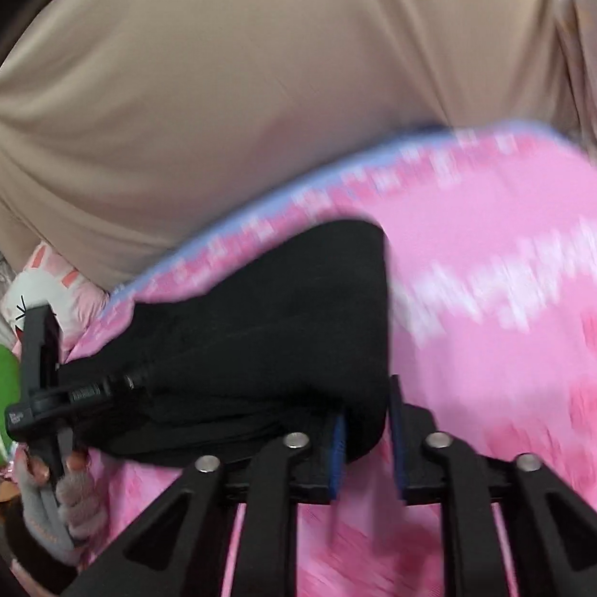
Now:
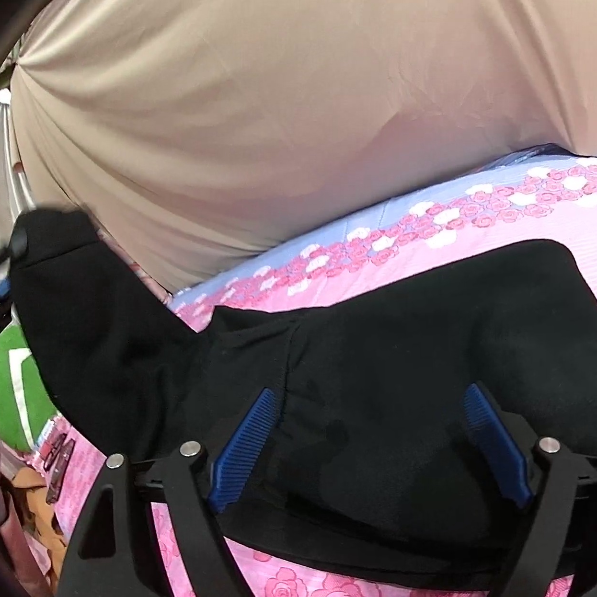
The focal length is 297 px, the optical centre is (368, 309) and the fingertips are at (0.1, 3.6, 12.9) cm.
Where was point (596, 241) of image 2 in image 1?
[443, 216]
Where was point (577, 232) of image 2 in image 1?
[428, 209]
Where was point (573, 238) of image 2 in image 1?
[423, 215]
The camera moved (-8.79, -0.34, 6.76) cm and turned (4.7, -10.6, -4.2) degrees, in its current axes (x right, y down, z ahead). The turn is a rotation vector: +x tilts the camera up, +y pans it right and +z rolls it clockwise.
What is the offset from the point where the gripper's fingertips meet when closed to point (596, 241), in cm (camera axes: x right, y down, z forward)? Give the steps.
Match in image 1: (443, 216)
Lens distortion: too large to triangulate
Estimated depth ≈ 21.3 cm
Right of the camera ≈ 21.4 cm
Down from the camera ≈ -6.4 cm
From the fingertips = (right, down, depth) − fingertips = (21.4, -6.4, 21.3) − (0.1, 3.6, 12.9) = (21.3, -10.0, 8.4) cm
If I closed now, would that point be between the fingertips? no
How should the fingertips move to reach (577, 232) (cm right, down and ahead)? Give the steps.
Match in image 1: (428, 209)
Lens distortion: too large to triangulate
Estimated depth ≈ 23.5 cm
Right of the camera ≈ 20.8 cm
Down from the camera ≈ -7.7 cm
From the fingertips = (right, down, depth) − fingertips = (20.8, -7.7, 23.5) − (0.1, 3.6, 12.9) = (20.7, -11.3, 10.6) cm
If I closed now, would that point be between the fingertips? no
